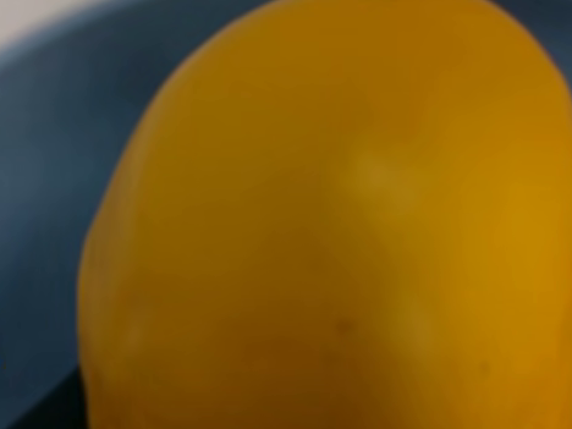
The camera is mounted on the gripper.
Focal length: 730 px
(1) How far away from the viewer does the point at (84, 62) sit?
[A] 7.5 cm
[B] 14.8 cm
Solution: B
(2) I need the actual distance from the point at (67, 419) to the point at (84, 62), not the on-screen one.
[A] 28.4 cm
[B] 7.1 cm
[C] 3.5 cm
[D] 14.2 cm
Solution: B
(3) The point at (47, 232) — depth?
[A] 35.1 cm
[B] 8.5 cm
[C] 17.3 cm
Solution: C
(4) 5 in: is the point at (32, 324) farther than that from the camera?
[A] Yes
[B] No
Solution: A
